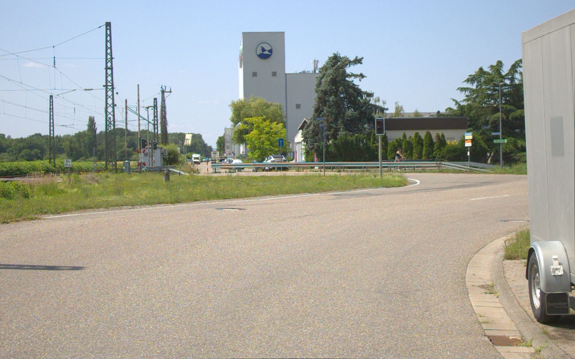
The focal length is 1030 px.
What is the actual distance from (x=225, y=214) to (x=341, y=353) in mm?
15037

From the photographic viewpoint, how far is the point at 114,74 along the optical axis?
73329 millimetres

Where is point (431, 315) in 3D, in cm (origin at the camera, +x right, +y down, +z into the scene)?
(137, 130, 958)

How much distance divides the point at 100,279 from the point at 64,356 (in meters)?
4.33

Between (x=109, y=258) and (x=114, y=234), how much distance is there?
3.81 metres

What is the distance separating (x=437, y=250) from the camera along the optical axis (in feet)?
50.8

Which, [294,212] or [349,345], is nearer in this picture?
[349,345]

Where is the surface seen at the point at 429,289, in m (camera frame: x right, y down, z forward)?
(1.59, 1.25, 11.40)

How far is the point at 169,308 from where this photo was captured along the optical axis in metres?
9.86

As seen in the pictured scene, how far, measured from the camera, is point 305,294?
10.8 meters

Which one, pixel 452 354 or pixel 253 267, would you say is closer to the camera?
pixel 452 354

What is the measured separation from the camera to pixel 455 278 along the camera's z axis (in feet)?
40.1

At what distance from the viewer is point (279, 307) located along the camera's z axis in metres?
9.99

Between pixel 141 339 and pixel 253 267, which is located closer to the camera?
pixel 141 339

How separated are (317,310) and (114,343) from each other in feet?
7.62

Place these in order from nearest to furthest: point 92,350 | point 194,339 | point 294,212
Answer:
point 92,350 → point 194,339 → point 294,212

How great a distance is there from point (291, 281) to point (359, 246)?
4.39 metres

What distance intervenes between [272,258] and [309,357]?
21.8ft

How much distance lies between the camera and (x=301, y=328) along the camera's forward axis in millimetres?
8889

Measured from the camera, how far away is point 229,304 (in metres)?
10.1

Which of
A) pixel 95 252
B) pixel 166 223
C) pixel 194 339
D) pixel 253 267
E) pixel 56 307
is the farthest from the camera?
pixel 166 223

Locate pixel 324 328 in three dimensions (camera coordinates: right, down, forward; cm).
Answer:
(34, 132, 892)

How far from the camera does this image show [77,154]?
55774 millimetres
